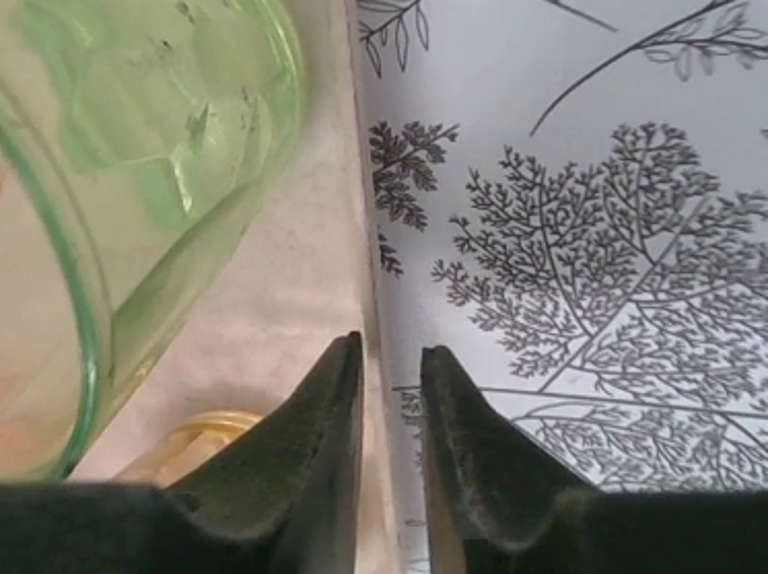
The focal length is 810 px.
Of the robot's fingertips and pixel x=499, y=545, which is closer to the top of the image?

The robot's fingertips are closer to the top edge than pixel x=499, y=545.

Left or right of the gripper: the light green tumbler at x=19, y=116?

Confirmed: left.

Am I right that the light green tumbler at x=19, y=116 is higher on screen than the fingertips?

Yes.

